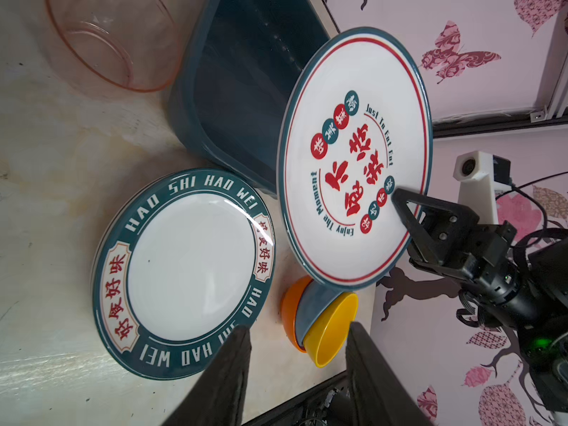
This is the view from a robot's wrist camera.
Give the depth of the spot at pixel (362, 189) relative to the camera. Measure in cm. 22.2 centimetres.
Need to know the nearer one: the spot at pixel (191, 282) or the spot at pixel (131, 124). The spot at pixel (131, 124).
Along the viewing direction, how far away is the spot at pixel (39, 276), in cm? 19.3 centimetres.
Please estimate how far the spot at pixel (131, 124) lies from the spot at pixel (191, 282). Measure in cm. 16.5 centimetres.
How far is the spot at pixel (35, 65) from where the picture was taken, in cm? 18.1 centimetres.
